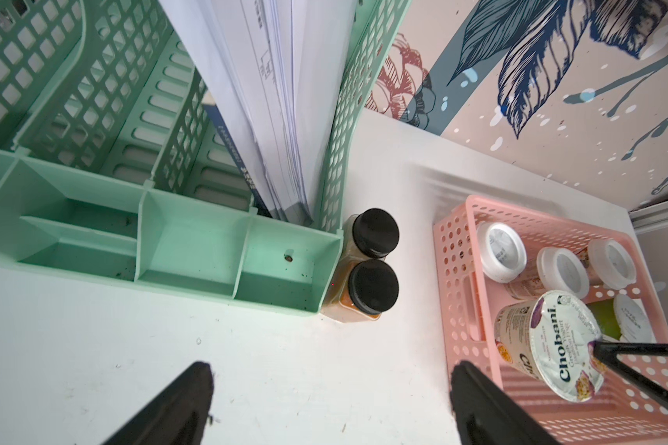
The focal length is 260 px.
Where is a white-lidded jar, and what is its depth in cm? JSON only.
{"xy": [499, 240], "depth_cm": 33.1}
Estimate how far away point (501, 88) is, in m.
0.41
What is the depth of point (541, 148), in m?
0.51
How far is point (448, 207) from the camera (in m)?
0.42
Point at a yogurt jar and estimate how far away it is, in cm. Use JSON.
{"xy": [545, 331], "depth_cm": 24.9}
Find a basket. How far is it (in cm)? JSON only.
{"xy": [621, 417], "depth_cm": 38.2}
